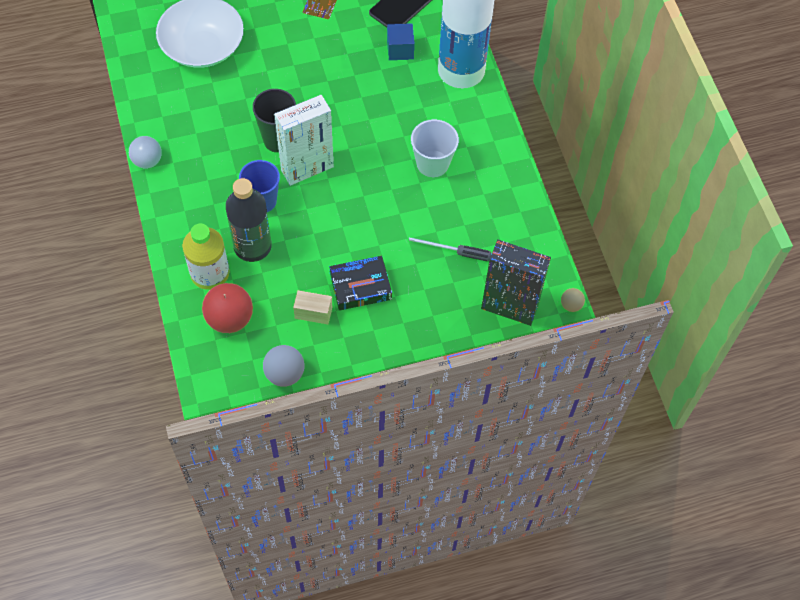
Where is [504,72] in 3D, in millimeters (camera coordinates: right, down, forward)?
(267, -582, 3211)

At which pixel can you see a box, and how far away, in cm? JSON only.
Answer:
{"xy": [514, 282], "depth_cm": 199.1}

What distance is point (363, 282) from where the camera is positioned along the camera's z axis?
2100mm

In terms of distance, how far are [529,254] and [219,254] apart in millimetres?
502

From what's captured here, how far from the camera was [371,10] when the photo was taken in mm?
2386

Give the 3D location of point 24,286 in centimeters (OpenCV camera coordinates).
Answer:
(-87.0, -3.1, 290.5)

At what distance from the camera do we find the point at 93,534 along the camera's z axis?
264.3 centimetres

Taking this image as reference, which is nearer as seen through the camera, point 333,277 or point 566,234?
point 333,277

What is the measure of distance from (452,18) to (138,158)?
595mm

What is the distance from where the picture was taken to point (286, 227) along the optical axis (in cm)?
217.6

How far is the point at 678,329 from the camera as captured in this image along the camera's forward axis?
2.60 meters

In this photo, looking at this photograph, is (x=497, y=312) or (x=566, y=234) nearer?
(x=497, y=312)

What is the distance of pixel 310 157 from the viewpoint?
2.17 metres

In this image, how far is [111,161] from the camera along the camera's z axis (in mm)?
3065

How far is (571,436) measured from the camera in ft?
7.03

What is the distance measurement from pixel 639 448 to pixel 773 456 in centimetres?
29.4

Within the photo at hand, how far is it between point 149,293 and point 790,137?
1622 mm

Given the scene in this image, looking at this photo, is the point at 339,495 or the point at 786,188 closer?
the point at 339,495

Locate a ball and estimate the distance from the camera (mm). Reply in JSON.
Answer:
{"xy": [572, 300], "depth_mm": 2081}
